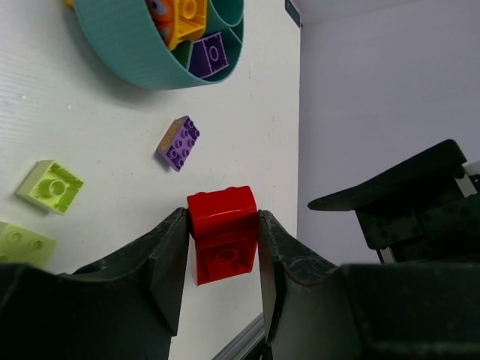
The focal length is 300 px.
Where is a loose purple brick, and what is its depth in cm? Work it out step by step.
Position in the image: (178, 142)
Opposite edges: (165, 134), (191, 149)
Size in the image = √((191 − 165)² + (149 − 134)²) = 30 px
Real size ≈ 3.6 cm
Depth = focal length × real size ÷ size in the image = 300 × 3.6 ÷ 30 = 36.0 cm
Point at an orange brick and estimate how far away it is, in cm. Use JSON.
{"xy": [186, 19], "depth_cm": 21.1}
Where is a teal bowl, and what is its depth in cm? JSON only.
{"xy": [127, 52], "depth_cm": 23.3}
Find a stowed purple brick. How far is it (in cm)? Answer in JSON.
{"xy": [212, 54], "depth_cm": 28.0}
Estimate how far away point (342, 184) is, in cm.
77.4
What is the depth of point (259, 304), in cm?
60.1
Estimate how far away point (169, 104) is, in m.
0.357
